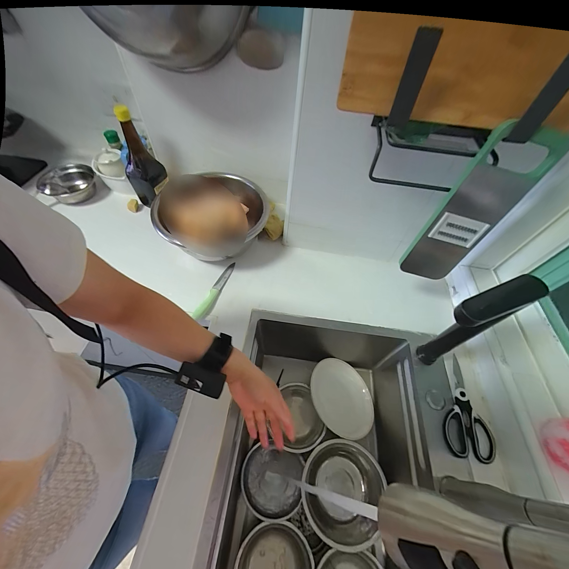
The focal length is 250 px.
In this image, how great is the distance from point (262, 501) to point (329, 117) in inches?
32.88

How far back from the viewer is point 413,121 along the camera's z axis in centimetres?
36.4

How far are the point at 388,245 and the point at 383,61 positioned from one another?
0.421m

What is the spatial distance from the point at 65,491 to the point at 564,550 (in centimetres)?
37.4

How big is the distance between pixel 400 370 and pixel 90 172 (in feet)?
3.531

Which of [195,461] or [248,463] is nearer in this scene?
[195,461]

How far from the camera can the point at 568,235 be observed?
19.36 inches

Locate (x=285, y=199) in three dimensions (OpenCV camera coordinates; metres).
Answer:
(0.004, -0.280, 0.812)

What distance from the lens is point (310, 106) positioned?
49.2cm

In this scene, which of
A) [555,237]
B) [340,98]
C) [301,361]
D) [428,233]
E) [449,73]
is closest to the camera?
[449,73]

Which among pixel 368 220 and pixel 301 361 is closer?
pixel 368 220

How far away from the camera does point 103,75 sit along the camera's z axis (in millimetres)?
638

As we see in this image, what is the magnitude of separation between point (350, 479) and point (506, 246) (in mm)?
680

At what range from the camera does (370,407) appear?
2.092ft

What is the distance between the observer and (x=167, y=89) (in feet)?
2.313

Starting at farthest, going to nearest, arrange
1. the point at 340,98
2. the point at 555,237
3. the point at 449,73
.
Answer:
1. the point at 555,237
2. the point at 340,98
3. the point at 449,73

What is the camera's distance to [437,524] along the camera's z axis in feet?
0.537

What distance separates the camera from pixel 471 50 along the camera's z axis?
29.9cm

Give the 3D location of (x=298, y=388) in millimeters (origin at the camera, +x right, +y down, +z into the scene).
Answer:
(38, 284, 670)

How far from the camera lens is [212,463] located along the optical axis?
0.469 metres

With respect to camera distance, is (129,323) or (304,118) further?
(304,118)

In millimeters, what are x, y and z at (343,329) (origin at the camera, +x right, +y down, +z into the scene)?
(143, 109, 593)

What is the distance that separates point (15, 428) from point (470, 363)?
2.338 feet
